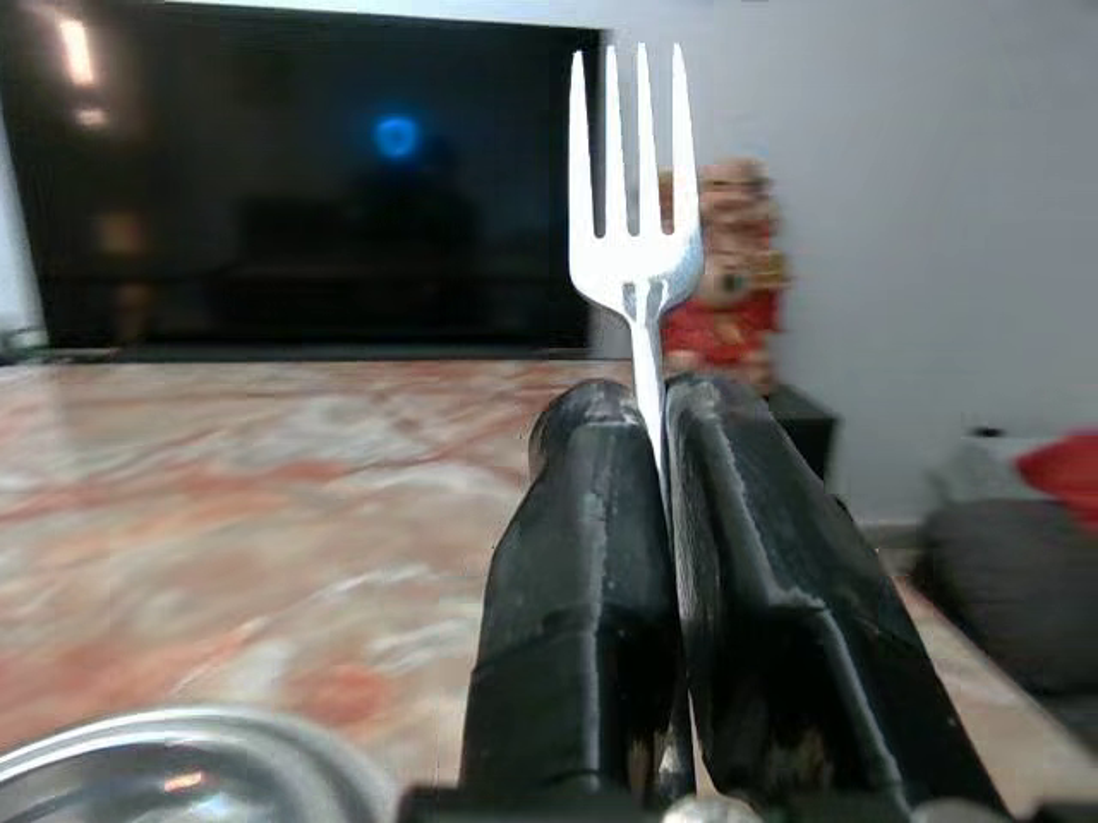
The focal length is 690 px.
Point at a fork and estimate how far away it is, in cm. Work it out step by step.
Pixel: (639, 275)
Opposite edges: (572, 276), (699, 274)
Size in pixels = √((699 − 572)² + (276 − 274)²) = 127 px
Actual size ≈ 2.2 cm
Depth = focal length × actual size / size in pixels = 690 × 2.2 / 127 = 12.0 cm
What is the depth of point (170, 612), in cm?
39.3
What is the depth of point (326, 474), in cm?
58.0
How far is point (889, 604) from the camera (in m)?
0.068
